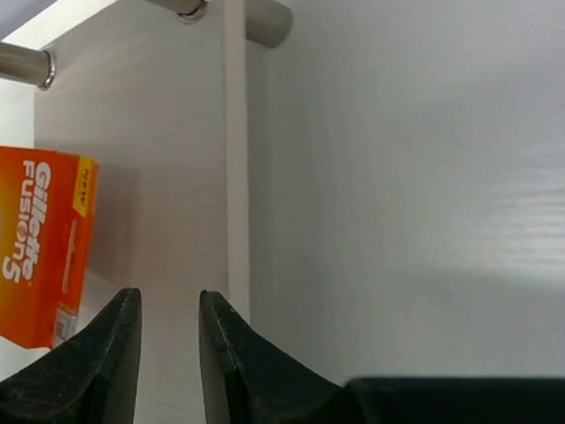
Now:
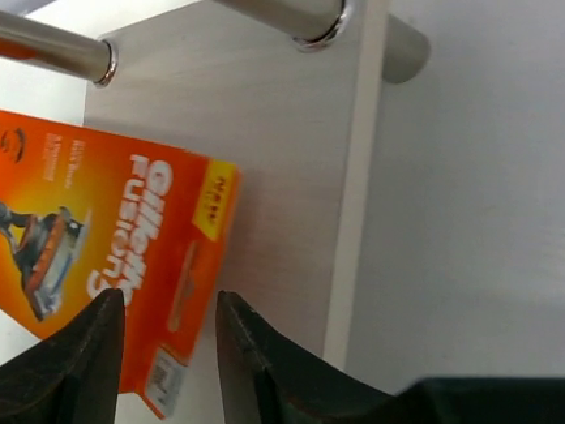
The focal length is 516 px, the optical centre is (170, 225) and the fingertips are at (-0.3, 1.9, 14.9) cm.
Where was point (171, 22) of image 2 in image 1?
[95, 24]
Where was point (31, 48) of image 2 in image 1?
out of view
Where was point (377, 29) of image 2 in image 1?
out of view
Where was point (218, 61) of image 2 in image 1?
[128, 48]
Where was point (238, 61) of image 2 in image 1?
[144, 43]
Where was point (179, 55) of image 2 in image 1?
[100, 51]
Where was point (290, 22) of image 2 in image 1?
[172, 1]
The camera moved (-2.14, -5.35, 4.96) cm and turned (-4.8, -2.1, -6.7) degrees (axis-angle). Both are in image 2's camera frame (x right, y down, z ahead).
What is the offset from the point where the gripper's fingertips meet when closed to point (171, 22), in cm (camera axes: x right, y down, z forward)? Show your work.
Match in image 1: (95, 24)
Lens distortion: small
With the camera's turn undone = (95, 24) rotated by (4.8, 2.1, 6.7) degrees = (139, -33)
Shift in y = -33 − 22 = -55 px
Pixels from centre = -33 − 225 = -258 px
Depth = (focal length × move down − pixels from centre × move ahead) ÷ shift = (516 × (-5.35) − (-258) × 4.96) ÷ (-55) = (-2760.6 − (-1279.68)) ÷ (-55) = -1480.92 ÷ (-55) = 26.9 cm
Right of the camera = (x − centre x) × depth ÷ focal length = (171 − 170) × 26.9 ÷ 516 = 0.1 cm
Down from the camera = (y − centre y) × depth ÷ focal length = (22 − 225) × 26.9 ÷ 516 = -10.6 cm
From the fingertips = (right, down, depth) − fingertips = (0.1, -10.6, 26.9) − (-0.3, 1.9, 14.9) = (0.4, -12.5, 12.0) cm
Would the fingertips close on that exact spot? no
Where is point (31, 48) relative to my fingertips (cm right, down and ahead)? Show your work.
Match in image 1: out of view, so can't triangulate
Depth ≈ 28.3 cm
Right of the camera = (x − centre x) × depth ÷ focal length = (31 − 170) × 28.3 ÷ 516 = -7.6 cm
Down from the camera = (y − centre y) × depth ÷ focal length = (48 − 225) × 28.3 ÷ 516 = -9.7 cm
From the fingertips = (right, down, depth) − fingertips = (-7.6, -9.7, 28.3) − (-0.3, 1.9, 14.9) = (-7.3, -11.6, 13.4) cm
Would the fingertips close on that exact spot? no
